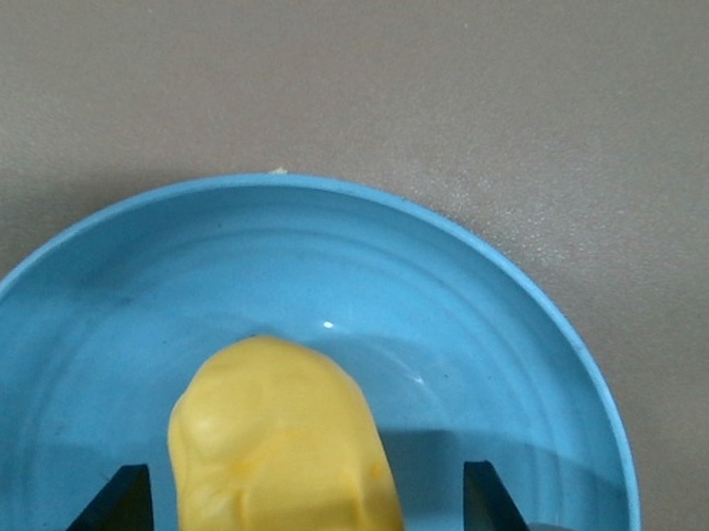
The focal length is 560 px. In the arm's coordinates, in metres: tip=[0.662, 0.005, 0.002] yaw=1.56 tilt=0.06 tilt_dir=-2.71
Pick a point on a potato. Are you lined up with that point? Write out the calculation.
Potato: pixel (284, 483)
Going straight down, the gripper lands at: (307, 477)
Gap right in the image: about 0.000 m
Gap up in the image: about 0.020 m
Image right, in the arm's axes = (cos(yaw), sin(yaw)) = (cos(1.56), sin(1.56)) = (0.011, 1.000)
Image up, in the arm's axes = (-sin(yaw), cos(yaw)) = (-1.000, 0.011)
Move = gap right * image right + gap up * image up = 0.000 * (0.011, 1.000) + 0.020 * (-1.000, 0.011) = (-0.020, 0.000) m
Goal = tip + move = (0.662, 0.005) + (-0.020, 0.000) = (0.642, 0.005) m
Distance to move = sqrt((-0.020)^2 + 0.000^2) = 0.02000 m
Lined up (within 0.02 m)? 0.02000 >= 0.02, so no
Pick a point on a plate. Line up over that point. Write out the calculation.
Plate: pixel (96, 304)
Going straight down, the gripper lands at: (307, 477)
Gap right in the image: about -0.056 m
Gap up in the image: about 0.053 m
Image right, in the arm's axes = (cos(yaw), sin(yaw)) = (cos(1.56), sin(1.56)) = (0.011, 1.000)
Image up, in the arm's axes = (-sin(yaw), cos(yaw)) = (-1.000, 0.011)
Move = gap right * image right + gap up * image up = -0.056 * (0.011, 1.000) + 0.053 * (-1.000, 0.011) = (-0.054, -0.055) m
Goal = tip + move = (0.662, 0.005) + (-0.054, -0.055) = (0.608, -0.050) m
Distance to move = sqrt((-0.054)^2 + (-0.055)^2) = 0.077 m
Already lined up (within 0.02 m)? 0.077 >= 0.02, so no
